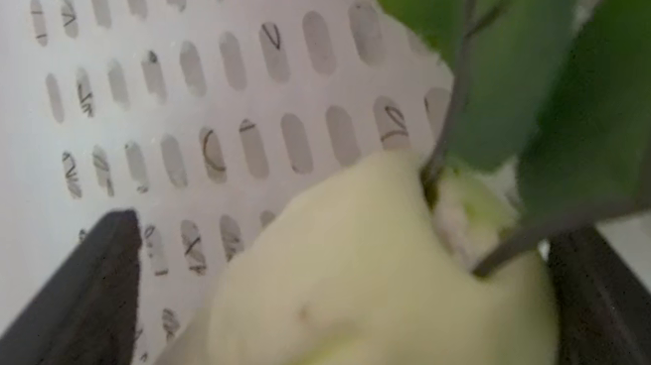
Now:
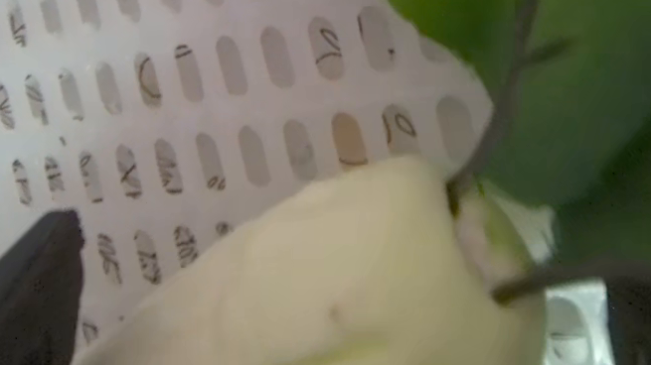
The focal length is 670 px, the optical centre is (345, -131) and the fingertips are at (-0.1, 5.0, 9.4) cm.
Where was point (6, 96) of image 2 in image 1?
[73, 164]
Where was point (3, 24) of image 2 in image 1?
[71, 93]
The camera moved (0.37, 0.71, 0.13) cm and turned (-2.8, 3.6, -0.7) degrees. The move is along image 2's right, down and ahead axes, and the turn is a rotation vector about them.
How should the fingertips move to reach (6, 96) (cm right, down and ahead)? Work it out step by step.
In image 1: (73, 164)
Lens distortion: small, but non-square pixels can throw off triangulation
Estimated depth ≈ 14.5 cm
Right of the camera ≈ -7.4 cm
Down from the camera ≈ 4.6 cm
From the fingertips = (right, down, depth) - fingertips = (-7.4, 4.6, 14.5) - (-0.1, 5.0, 9.4) = (-7.3, -0.4, 5.1) cm
If I closed now, would that point be between the fingertips? no
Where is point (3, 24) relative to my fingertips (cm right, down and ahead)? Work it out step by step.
In image 1: (71, 93)
Lens distortion: small, but non-square pixels can throw off triangulation
Estimated depth ≈ 14.4 cm
Right of the camera ≈ -7.4 cm
Down from the camera ≈ 3.1 cm
From the fingertips = (right, down, depth) - fingertips = (-7.4, 3.1, 14.4) - (-0.1, 5.0, 9.4) = (-7.3, -1.9, 5.0) cm
If I closed now, would that point be between the fingertips? no
